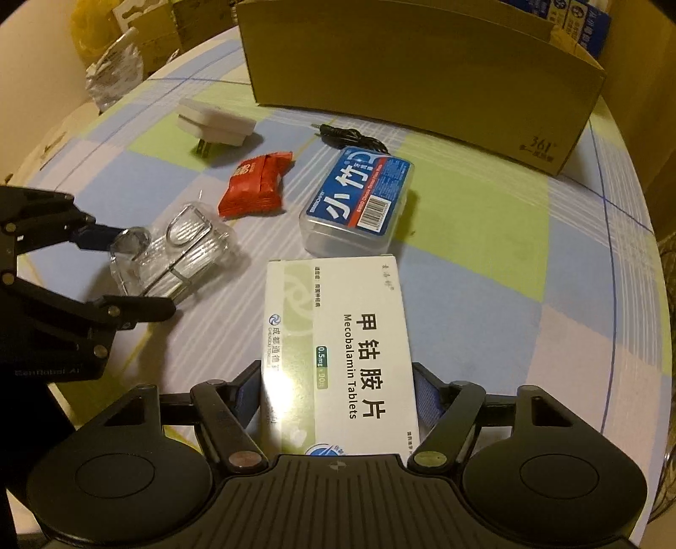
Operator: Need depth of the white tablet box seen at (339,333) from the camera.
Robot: 12.5 cm
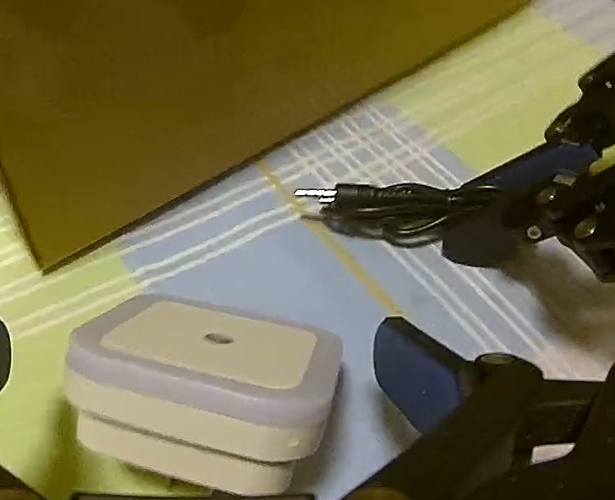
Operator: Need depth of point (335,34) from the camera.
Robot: 22.8 cm
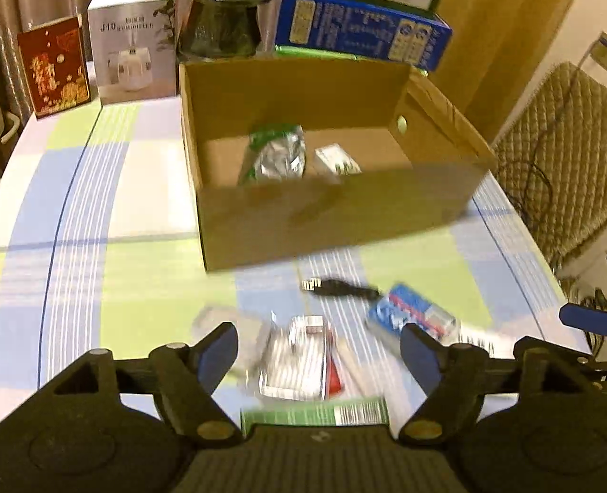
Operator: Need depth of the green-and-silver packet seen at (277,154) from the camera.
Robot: 42.0 cm
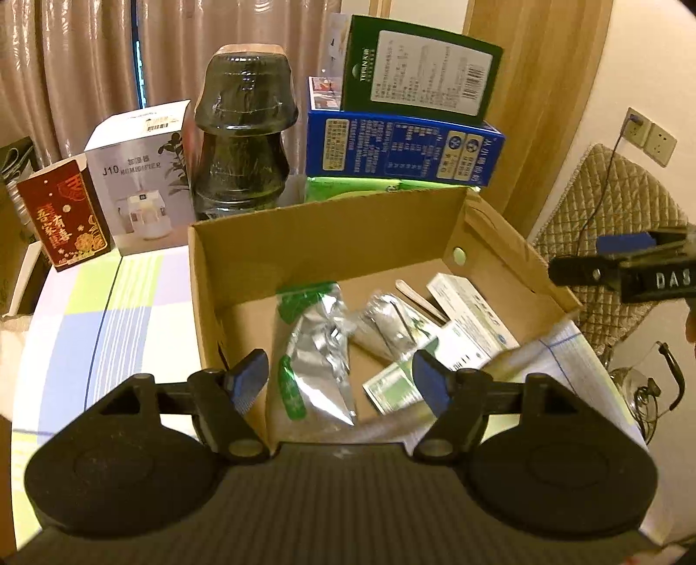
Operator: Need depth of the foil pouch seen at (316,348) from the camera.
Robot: 28.2 cm
